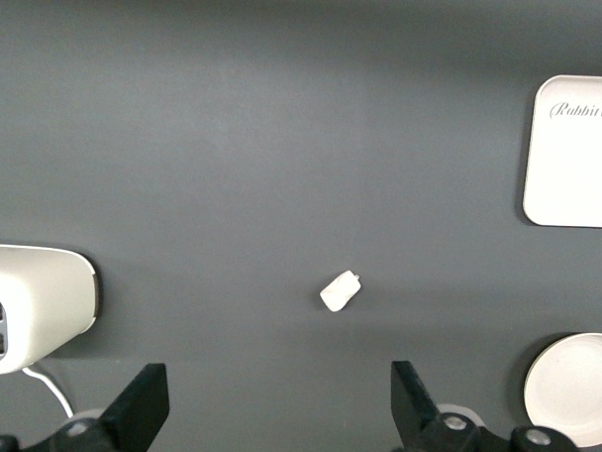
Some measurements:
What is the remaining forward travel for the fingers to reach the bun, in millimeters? about 416mm
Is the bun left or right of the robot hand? right
